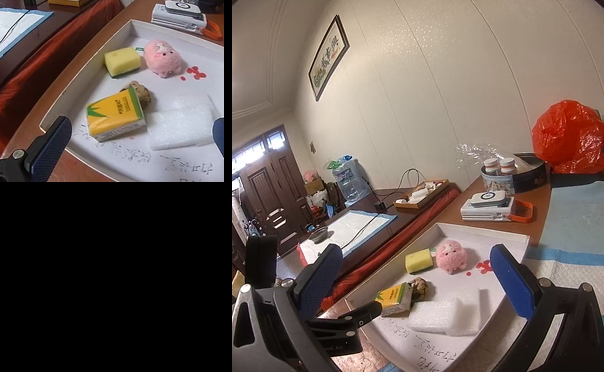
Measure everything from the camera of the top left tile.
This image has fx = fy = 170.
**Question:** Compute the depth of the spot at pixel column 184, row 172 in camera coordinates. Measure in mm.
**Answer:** 195 mm.

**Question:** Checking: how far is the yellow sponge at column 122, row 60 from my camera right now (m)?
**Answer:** 0.293 m.

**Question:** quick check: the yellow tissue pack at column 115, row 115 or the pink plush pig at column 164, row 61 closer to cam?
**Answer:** The yellow tissue pack.

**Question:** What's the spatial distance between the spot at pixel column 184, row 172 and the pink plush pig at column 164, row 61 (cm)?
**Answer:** 18.4 cm.

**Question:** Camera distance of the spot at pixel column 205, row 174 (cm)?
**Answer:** 18.8 cm.

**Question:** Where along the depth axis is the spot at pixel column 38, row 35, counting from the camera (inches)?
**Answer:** 21.4 in.

